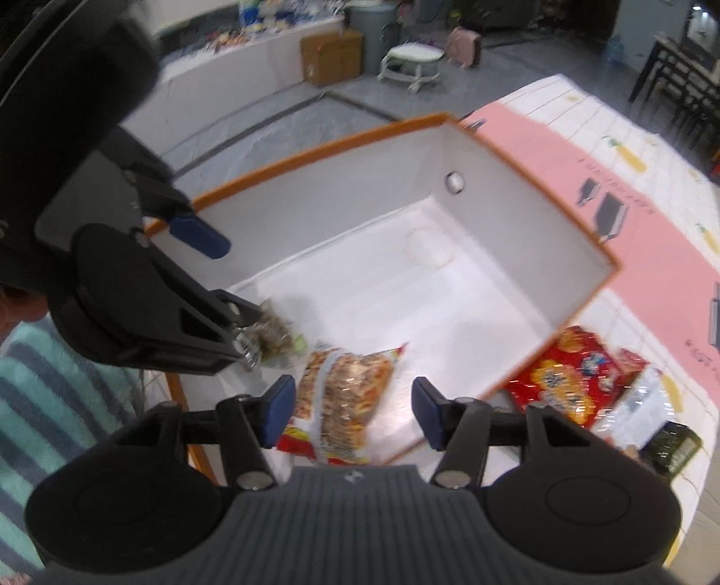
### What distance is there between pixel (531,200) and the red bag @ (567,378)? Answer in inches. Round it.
6 inches

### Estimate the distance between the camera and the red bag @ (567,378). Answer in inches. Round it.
9 inches

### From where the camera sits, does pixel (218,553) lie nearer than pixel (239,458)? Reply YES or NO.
YES

